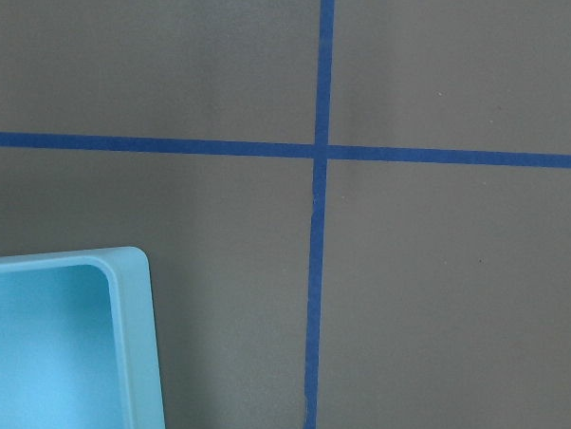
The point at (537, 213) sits 0.340 m from the camera.
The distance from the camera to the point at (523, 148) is 0.335 m.
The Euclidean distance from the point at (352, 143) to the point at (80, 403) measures 0.275 m.
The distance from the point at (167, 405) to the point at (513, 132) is 0.333 m.
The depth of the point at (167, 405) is 0.328 m.
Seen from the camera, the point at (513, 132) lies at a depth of 0.334 m.
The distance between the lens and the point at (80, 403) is 0.317 m.
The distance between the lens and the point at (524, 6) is 0.328 m.
